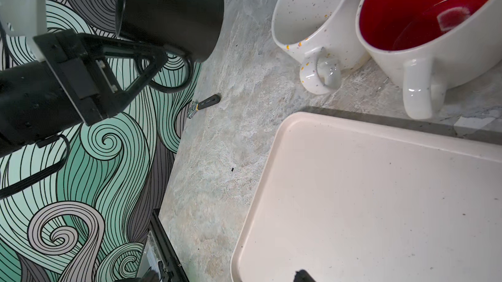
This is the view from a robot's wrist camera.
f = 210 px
(1) Where does the speckled cream mug lie vertically with respect to the gripper's line of approach, according to the wrist camera?
Solution: up 81 millimeters
(2) Do we move right or left to line up with the speckled cream mug?
Solution: right
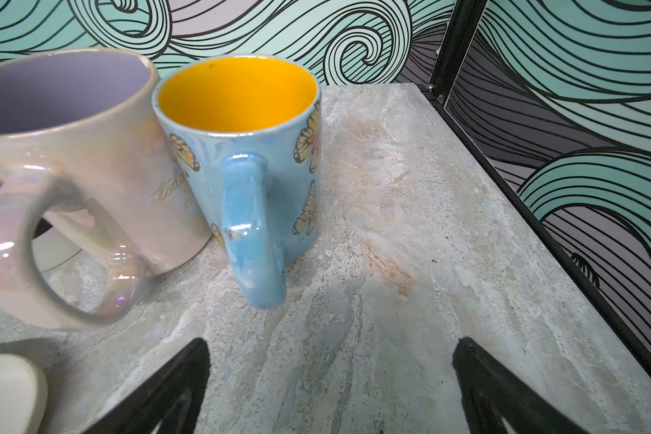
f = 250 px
(3) Where does the speckled cream mug @ <66, 136> lie vertically with respect to the gripper's line of approach, according to the wrist camera?
Solution: up 67 millimeters
(4) Do we move right or left to line up with the speckled cream mug @ <66, 136>?
Solution: left
